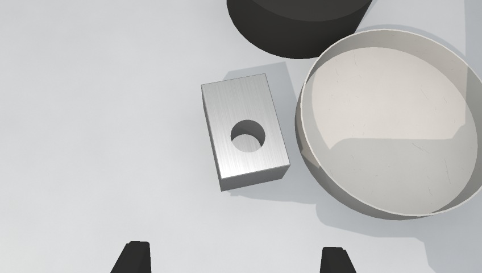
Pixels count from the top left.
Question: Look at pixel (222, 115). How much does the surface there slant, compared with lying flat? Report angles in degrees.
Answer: 0

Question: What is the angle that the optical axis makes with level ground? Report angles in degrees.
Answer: 70

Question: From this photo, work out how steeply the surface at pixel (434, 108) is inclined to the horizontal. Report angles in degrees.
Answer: 0

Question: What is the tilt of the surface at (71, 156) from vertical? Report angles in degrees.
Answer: 90

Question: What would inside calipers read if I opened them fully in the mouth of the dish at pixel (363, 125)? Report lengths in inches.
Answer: 5

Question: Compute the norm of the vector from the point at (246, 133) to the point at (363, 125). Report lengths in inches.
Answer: 3

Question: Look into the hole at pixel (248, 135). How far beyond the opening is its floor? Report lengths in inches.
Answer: 1

